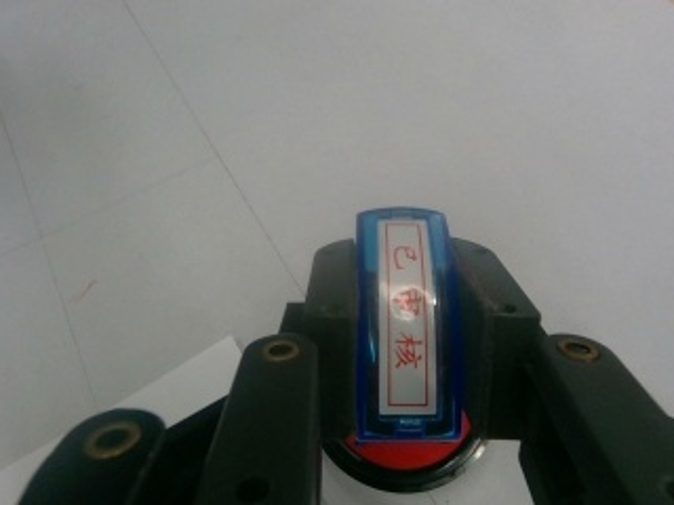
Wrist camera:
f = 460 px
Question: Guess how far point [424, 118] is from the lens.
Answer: Approximately 24.5 cm.

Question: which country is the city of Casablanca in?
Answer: Morocco

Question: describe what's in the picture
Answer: A black gripper holds a blue self-inking stamp with a red and white Chinese label, above a pale surface with a round red and black object below.

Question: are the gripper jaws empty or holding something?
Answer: They're closed on an object, so not empty.

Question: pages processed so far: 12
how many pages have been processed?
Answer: 12 pages

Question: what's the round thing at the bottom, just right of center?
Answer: a red disc with a black rim

